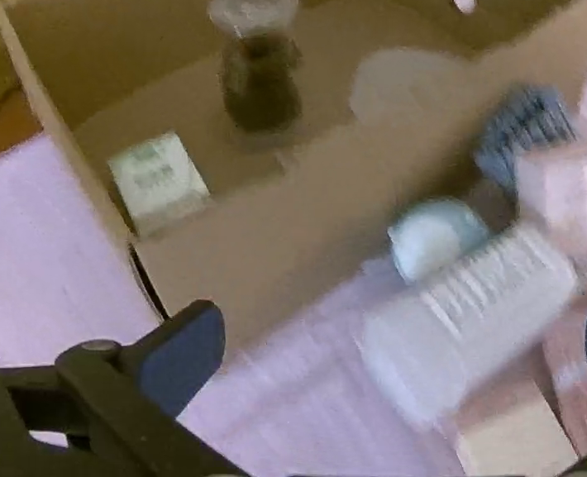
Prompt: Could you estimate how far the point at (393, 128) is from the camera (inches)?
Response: ~8.7 inches.

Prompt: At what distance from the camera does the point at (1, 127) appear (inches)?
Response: ~15.2 inches.

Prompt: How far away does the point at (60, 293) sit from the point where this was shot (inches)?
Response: ~11.8 inches.

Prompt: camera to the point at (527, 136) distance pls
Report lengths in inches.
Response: ~9.7 inches.

